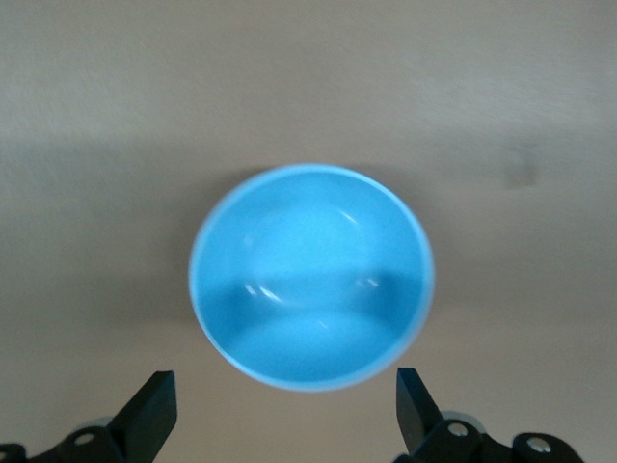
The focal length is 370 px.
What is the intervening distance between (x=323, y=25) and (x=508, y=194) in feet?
0.551

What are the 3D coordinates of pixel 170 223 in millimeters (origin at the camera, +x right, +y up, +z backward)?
(-96, 8, -253)

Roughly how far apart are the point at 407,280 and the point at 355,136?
0.323ft

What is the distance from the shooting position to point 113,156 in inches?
9.44

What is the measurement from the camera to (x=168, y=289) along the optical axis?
0.266 metres

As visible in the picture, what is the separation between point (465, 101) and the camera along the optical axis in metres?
0.243

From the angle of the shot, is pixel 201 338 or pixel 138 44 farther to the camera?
pixel 201 338

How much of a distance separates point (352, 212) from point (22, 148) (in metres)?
0.214

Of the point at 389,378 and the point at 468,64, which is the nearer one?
the point at 468,64

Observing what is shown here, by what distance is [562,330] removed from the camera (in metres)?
0.292

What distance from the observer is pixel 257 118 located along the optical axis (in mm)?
239

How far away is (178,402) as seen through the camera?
291mm

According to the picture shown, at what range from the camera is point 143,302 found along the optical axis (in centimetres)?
26.7

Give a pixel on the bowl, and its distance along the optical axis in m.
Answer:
(310, 275), 0.264 m

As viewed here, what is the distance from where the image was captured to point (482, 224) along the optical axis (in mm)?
266

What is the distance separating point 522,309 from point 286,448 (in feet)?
0.720

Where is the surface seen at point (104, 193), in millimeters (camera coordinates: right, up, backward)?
(-137, 28, -245)

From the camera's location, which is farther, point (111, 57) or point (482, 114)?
point (482, 114)
